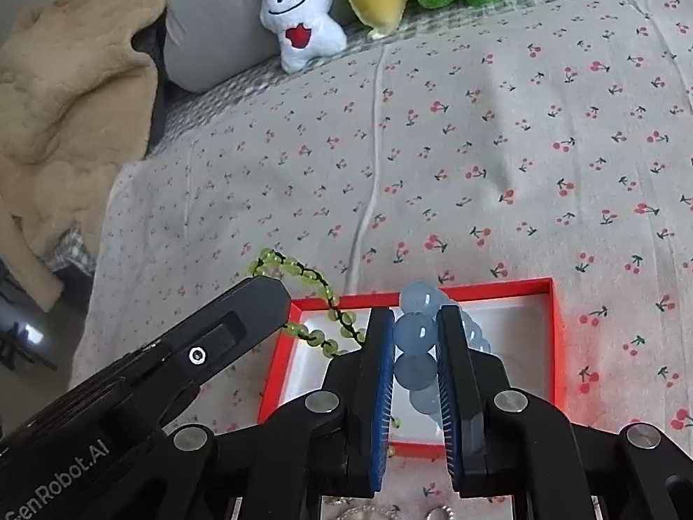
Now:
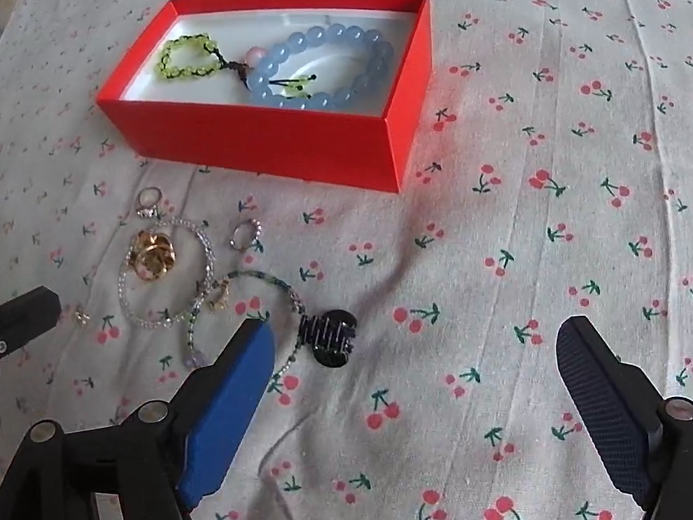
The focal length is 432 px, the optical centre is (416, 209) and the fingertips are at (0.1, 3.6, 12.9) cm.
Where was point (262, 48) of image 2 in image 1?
[403, 347]
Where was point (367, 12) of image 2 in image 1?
[499, 299]
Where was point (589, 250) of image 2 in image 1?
out of view
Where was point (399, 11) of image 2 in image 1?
[530, 295]
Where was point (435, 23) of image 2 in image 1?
[554, 271]
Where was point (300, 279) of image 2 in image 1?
out of view
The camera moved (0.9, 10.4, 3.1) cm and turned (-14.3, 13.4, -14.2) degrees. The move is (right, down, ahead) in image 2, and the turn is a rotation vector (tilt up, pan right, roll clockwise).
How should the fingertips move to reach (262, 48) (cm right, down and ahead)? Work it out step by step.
In image 1: (403, 347)
Lens distortion: too large to triangulate
Depth by eye ≈ 21.2 cm
Right of the camera ≈ -8.4 cm
Down from the camera ≈ -8.7 cm
From the fingertips = (right, down, depth) - fingertips = (-8.4, -8.7, 21.2) - (0.1, 3.6, 12.9) = (-8.5, -12.3, 8.3) cm
Between the fingers? no
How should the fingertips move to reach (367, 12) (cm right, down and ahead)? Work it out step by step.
In image 1: (499, 299)
Lens distortion: too large to triangulate
Depth by eye ≈ 22.1 cm
Right of the camera ≈ -2.7 cm
Down from the camera ≈ -10.9 cm
From the fingertips = (right, down, depth) - fingertips = (-2.7, -10.9, 22.1) - (0.1, 3.6, 12.9) = (-2.8, -14.5, 9.2) cm
Between the fingers? no
